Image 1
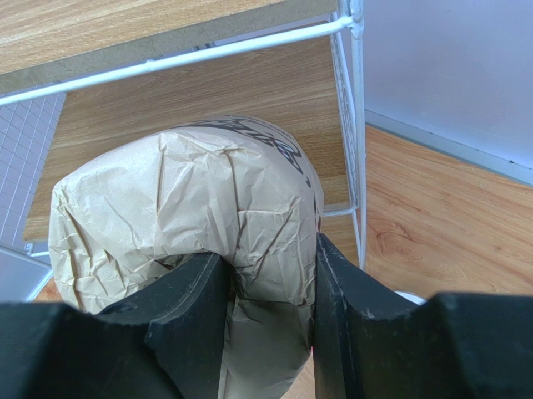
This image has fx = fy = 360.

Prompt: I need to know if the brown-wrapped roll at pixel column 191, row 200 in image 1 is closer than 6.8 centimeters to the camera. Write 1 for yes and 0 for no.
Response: 0

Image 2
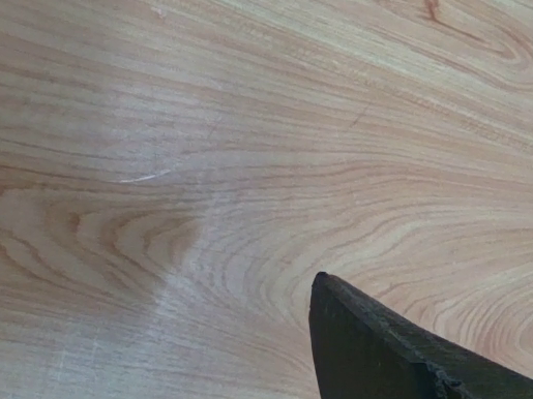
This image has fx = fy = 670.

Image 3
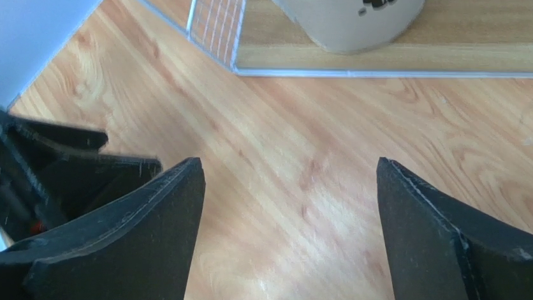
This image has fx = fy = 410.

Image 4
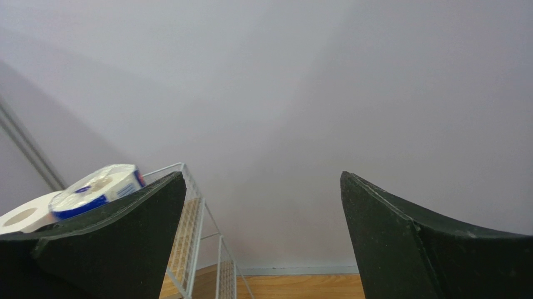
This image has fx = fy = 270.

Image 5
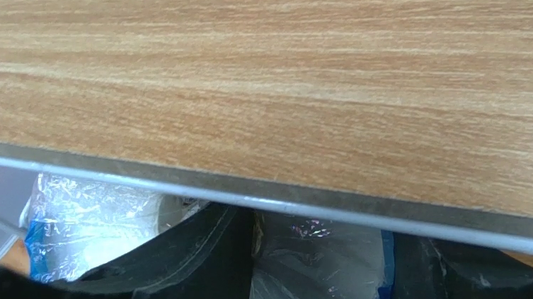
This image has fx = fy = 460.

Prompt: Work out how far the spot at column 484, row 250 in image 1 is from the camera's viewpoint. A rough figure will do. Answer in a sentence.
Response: The estimated depth of the spot at column 484, row 250 in image 1 from the camera is 45 centimeters.

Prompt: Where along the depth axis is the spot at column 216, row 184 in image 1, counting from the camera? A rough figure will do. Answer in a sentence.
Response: The z-distance from the camera to the spot at column 216, row 184 in image 1 is 11 centimeters.

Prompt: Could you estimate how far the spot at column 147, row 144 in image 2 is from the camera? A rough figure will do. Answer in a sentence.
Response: In camera coordinates, the spot at column 147, row 144 in image 2 has a depth of 17 centimeters.

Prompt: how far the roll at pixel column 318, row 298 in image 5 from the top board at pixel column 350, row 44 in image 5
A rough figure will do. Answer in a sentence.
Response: The distance separating the roll at pixel column 318, row 298 in image 5 and the top board at pixel column 350, row 44 in image 5 is roughly 7 centimeters.

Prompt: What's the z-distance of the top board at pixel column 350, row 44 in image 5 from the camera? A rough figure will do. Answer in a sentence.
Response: The distance between the lens and the top board at pixel column 350, row 44 in image 5 is 9 centimeters.

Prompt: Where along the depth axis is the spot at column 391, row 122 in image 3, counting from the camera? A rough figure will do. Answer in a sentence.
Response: The photo places the spot at column 391, row 122 in image 3 at a depth of 32 centimeters.

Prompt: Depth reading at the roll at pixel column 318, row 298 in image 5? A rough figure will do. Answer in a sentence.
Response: The distance between the lens and the roll at pixel column 318, row 298 in image 5 is 13 centimeters.

